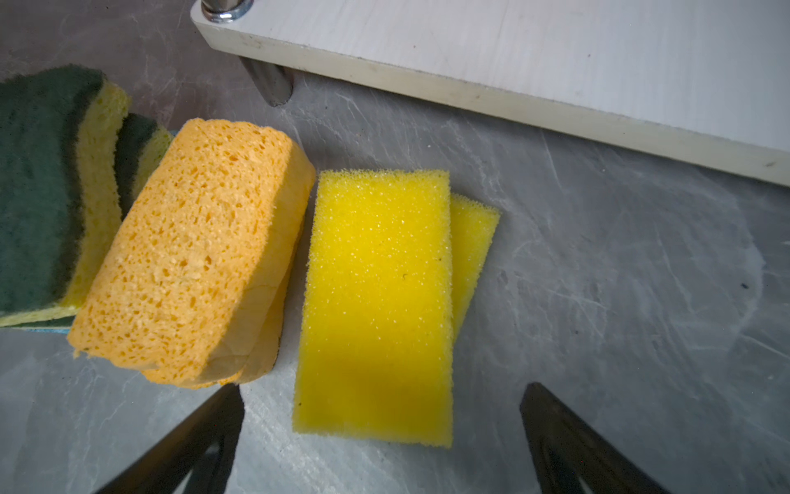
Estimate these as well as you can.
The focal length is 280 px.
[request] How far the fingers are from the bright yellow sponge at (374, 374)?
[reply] 0.023 meters in a straight line.
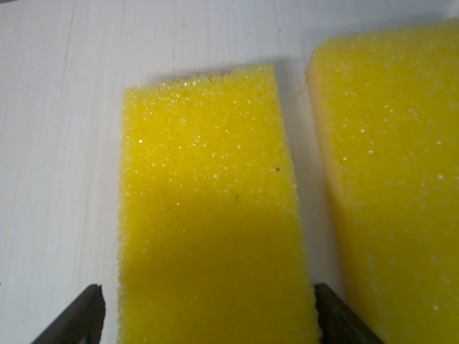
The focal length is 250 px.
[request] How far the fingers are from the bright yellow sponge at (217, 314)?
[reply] 0.010 meters in a straight line.
